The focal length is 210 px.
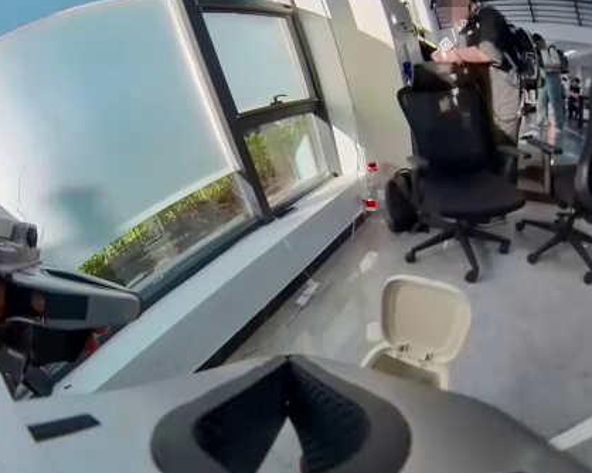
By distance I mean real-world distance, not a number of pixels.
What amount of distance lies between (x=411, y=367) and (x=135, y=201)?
129.3 centimetres

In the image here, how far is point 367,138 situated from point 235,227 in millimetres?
1191

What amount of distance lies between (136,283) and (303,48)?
79.34 inches

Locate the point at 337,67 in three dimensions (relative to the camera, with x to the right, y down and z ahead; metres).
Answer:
(0.312, -1.266, 1.349)

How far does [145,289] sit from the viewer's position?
99.8cm

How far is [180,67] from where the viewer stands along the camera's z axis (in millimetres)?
911

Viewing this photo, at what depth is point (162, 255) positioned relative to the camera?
107.4 cm

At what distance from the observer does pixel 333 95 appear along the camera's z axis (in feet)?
4.958

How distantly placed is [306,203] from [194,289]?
3.094 ft

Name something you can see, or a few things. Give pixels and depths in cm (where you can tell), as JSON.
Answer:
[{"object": "lid", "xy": [428, 325], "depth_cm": 39.4}, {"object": "person", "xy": [480, 31]}]

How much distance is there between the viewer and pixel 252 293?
108.7cm

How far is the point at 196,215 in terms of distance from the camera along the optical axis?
118.1 cm

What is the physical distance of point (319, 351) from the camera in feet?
3.028

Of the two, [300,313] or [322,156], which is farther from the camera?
[322,156]

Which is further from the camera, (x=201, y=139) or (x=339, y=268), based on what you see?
(x=339, y=268)

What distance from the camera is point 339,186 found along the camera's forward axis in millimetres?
1655

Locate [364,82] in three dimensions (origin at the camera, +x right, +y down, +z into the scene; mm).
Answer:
(487, -1097, 1304)

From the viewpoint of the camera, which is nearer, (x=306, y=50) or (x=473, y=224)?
(x=473, y=224)
